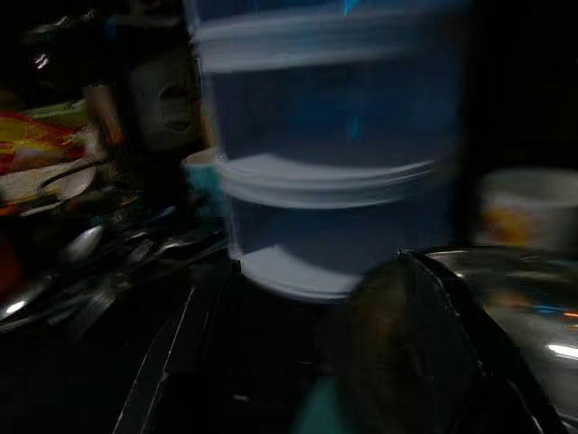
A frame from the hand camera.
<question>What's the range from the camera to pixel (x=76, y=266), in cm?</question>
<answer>46.7 cm</answer>
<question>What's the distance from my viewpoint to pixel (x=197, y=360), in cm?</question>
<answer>6.6 cm</answer>
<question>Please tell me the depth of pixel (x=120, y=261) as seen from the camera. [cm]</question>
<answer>47.1 cm</answer>
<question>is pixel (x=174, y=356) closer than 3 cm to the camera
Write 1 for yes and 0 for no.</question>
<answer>0</answer>
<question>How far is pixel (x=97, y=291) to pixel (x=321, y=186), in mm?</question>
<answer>287 mm</answer>
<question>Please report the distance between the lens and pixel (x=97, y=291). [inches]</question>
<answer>16.2 in</answer>
